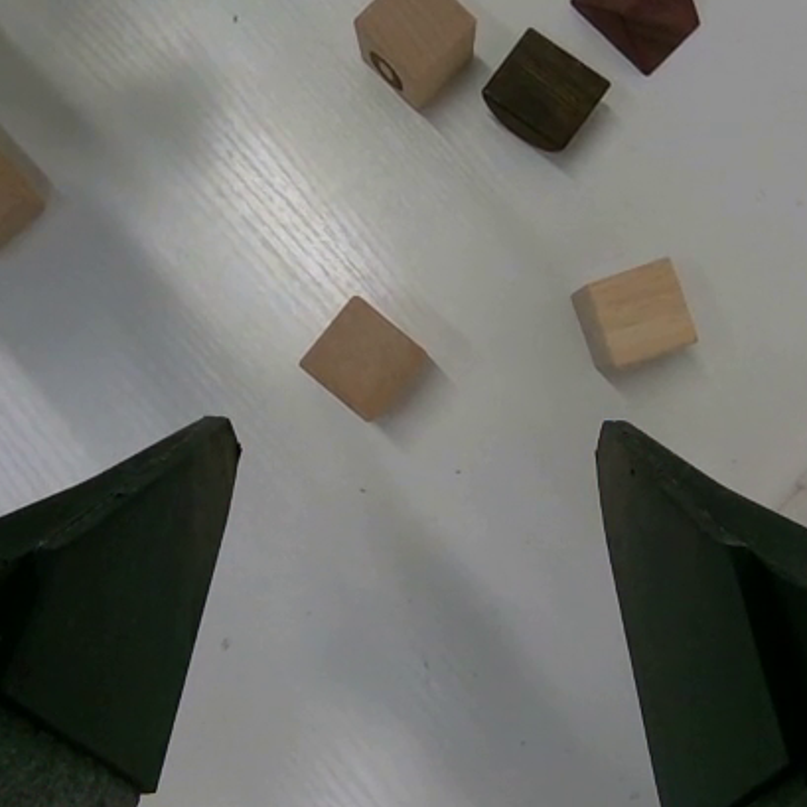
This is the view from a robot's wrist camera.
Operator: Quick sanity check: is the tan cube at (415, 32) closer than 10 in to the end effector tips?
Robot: Yep.
